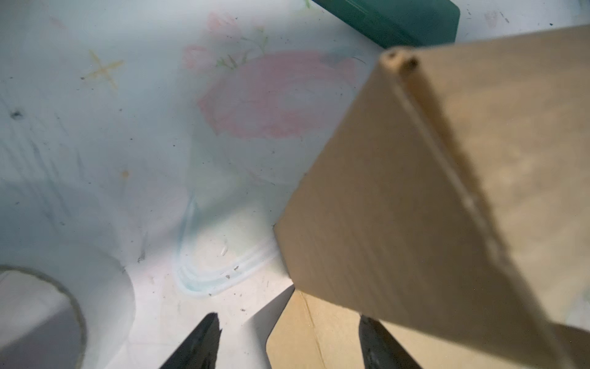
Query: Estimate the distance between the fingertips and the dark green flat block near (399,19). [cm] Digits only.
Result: 28.1
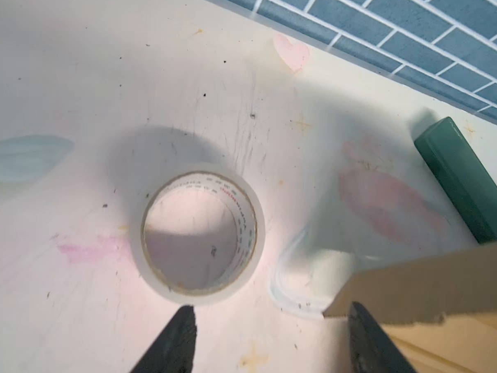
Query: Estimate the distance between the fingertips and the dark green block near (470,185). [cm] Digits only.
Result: 39.2
